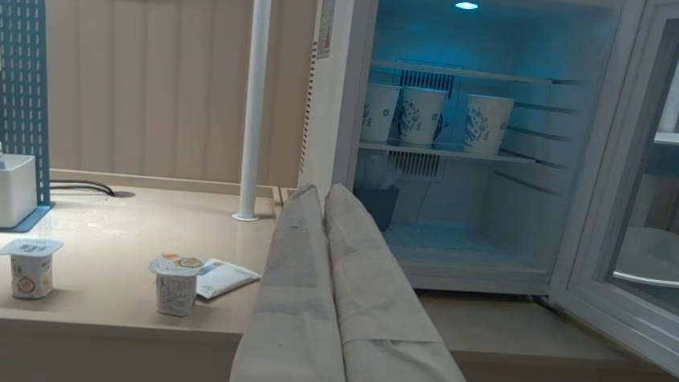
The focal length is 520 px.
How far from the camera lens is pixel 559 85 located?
82.9 cm

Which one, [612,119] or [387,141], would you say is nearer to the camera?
[612,119]

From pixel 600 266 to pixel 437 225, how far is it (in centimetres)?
30.3

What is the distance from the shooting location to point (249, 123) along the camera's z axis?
3.381 feet

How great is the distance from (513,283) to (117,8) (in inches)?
38.41

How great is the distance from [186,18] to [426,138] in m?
0.623

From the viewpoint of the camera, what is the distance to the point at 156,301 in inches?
24.63

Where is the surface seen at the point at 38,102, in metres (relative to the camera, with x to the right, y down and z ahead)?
(-0.550, -0.164, 0.917)

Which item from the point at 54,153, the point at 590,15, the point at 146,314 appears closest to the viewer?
the point at 146,314

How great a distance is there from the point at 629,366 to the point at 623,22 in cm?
43.2

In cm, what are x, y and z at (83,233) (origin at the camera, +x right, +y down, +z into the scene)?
(-44.2, 7.1, 86.4)

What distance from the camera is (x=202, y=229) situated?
0.960 meters

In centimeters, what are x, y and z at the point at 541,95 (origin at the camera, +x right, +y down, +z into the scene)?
(30.8, -14.5, 86.5)

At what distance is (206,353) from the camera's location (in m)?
0.603

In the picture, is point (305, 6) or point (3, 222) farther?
point (305, 6)

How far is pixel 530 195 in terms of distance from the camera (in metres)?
0.870

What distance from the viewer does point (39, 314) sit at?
1.875 feet

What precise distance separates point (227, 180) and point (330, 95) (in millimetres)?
566

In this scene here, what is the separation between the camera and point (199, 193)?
1.226 metres

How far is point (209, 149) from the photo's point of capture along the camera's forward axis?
1240 millimetres

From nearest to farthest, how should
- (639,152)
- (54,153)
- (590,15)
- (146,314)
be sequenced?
(146,314) < (639,152) < (590,15) < (54,153)

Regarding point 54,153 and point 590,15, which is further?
point 54,153

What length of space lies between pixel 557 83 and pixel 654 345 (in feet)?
1.279
